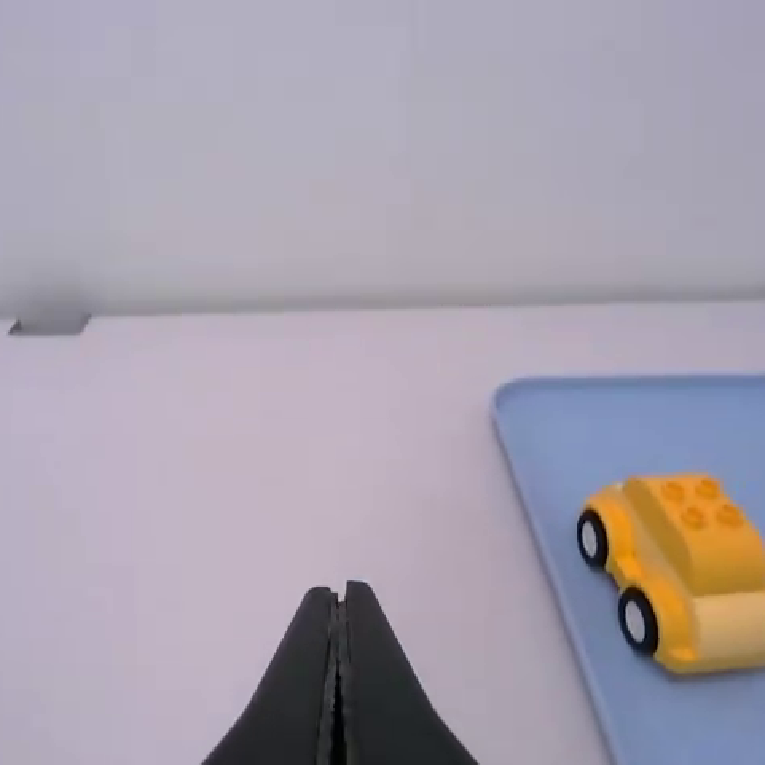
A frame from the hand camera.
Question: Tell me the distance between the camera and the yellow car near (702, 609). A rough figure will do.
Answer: It's 254 mm away.

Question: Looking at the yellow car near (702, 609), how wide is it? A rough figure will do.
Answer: Best guess: 63 mm.

